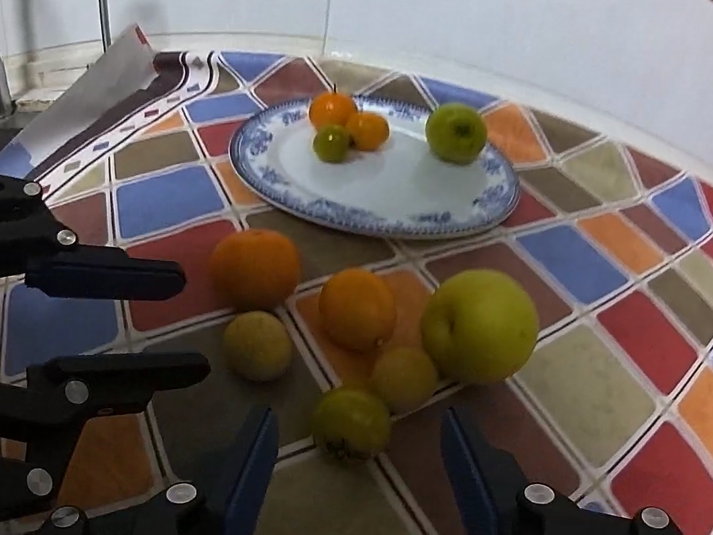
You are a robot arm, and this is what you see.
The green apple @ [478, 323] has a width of 4.6 cm.
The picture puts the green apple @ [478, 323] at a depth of 15.0 cm.
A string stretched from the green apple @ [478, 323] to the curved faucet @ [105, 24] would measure 45.4 cm.
